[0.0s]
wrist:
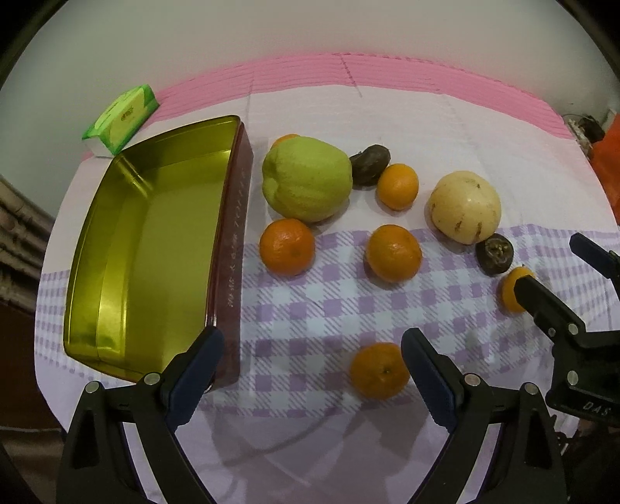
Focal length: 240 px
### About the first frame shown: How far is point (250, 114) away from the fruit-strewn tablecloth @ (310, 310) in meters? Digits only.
0.255

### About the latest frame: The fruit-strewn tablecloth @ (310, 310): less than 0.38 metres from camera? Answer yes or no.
Yes

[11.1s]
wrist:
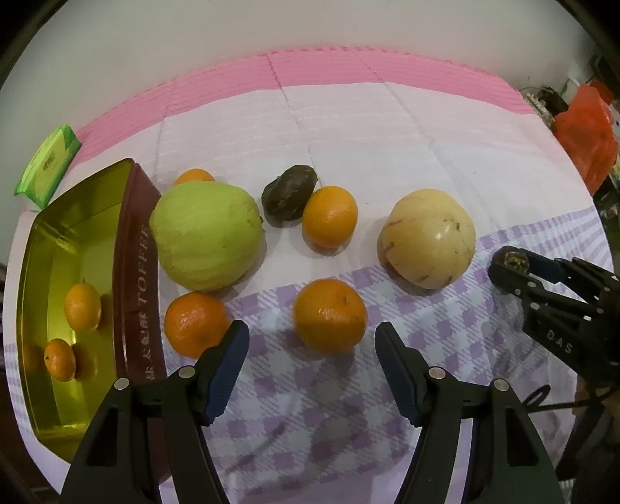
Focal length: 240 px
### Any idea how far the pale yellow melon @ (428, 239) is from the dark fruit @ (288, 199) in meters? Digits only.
0.086

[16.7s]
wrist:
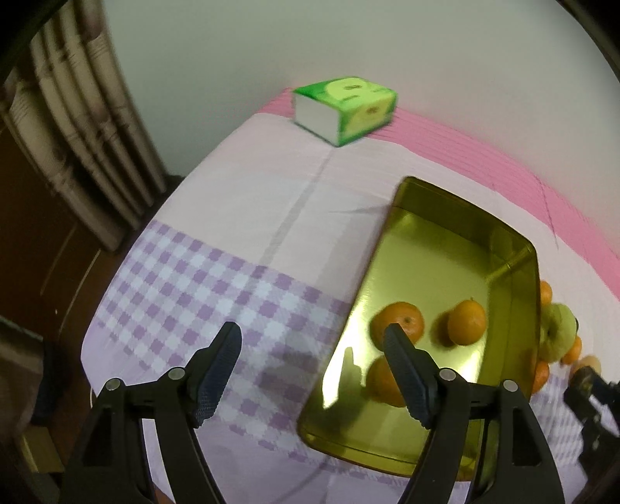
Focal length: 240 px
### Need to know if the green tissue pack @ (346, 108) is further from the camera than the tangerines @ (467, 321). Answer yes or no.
Yes

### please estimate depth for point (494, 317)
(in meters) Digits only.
0.188

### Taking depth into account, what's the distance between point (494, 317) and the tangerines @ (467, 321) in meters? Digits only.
0.072

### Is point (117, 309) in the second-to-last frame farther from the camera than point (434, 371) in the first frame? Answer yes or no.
Yes

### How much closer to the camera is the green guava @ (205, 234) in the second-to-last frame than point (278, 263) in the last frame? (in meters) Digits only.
0.106

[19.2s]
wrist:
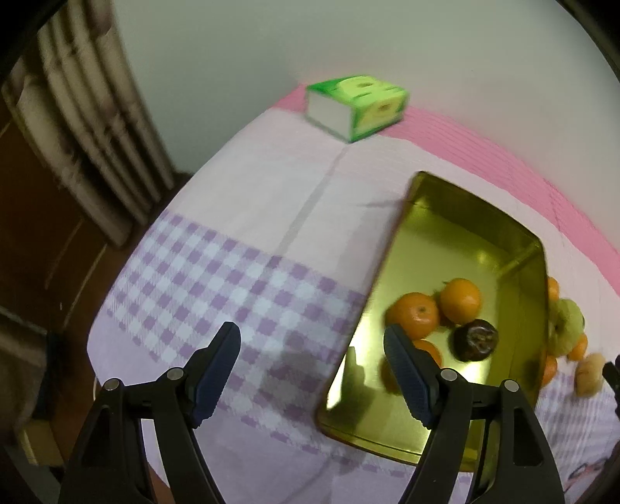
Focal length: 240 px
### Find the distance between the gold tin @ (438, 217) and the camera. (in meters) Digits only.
0.235

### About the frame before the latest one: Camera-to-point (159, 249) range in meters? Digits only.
0.218

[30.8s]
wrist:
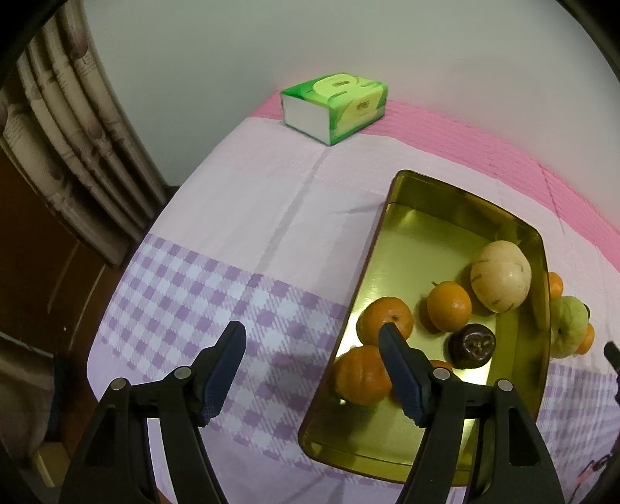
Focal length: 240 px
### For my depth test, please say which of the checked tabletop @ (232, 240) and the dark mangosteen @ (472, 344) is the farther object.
checked tabletop

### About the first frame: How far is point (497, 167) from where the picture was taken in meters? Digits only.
0.214

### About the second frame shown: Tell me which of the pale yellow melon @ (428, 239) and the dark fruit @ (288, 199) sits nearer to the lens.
pale yellow melon

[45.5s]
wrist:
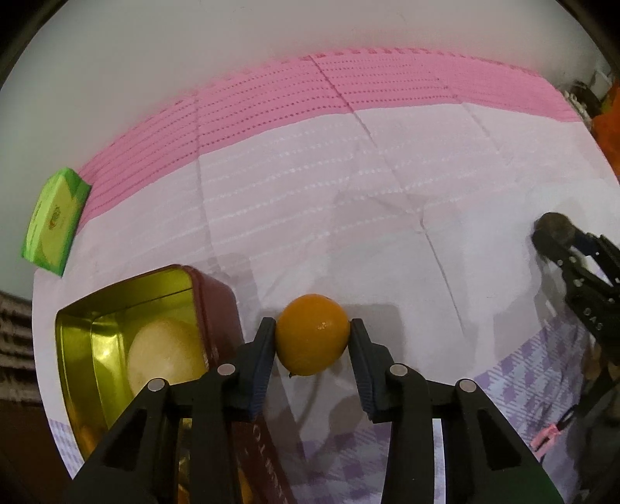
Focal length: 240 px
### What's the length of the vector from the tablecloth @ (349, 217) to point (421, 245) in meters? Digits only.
0.054

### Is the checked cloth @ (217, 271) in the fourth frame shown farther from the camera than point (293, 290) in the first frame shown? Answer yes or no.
Yes

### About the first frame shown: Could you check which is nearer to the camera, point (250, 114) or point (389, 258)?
point (389, 258)

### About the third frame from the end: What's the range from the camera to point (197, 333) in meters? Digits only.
0.181

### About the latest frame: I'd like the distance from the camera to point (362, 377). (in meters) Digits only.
0.079

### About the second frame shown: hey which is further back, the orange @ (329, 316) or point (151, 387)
orange @ (329, 316)

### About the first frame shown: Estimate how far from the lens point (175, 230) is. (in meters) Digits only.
0.204

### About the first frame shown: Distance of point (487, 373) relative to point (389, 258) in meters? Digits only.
0.136

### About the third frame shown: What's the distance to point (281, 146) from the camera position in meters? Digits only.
0.293

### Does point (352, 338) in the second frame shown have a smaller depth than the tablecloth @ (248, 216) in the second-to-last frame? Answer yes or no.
Yes

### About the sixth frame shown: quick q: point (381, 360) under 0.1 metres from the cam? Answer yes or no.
Yes

